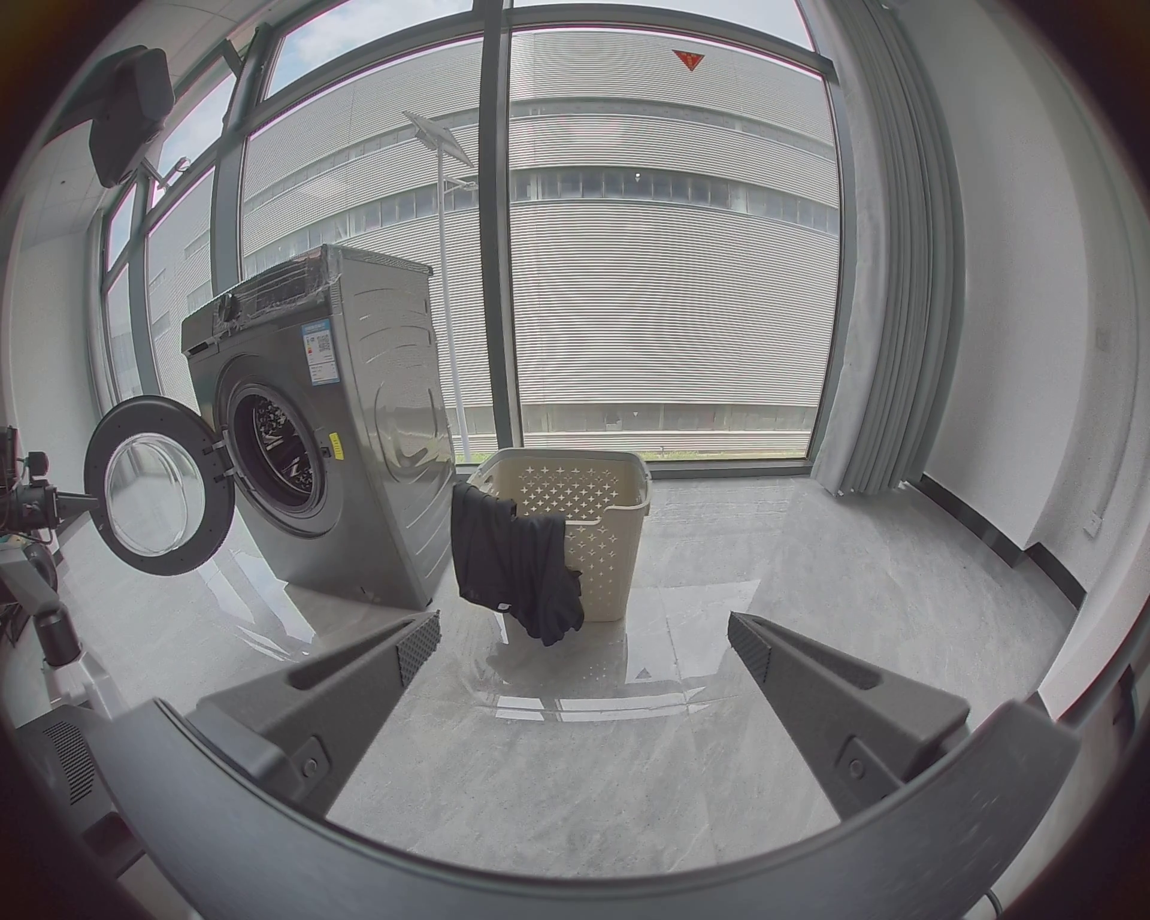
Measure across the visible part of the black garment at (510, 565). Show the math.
True size ≈ 26.8 cm
Opposite edges: (451, 546), (581, 588)
Size in pixels = √((581 - 451)² + (588 - 546)²) = 137 px
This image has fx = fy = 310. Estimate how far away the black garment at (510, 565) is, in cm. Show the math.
Depth = focal length · true size / size in pixels = 310 · 26.8 / 137 = 60.6 cm
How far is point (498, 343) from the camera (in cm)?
102.4
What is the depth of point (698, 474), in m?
1.344
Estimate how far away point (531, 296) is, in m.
1.098
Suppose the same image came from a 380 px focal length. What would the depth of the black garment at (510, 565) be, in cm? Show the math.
Depth = focal length · true size / size in pixels = 380 · 26.8 / 137 = 74.3 cm
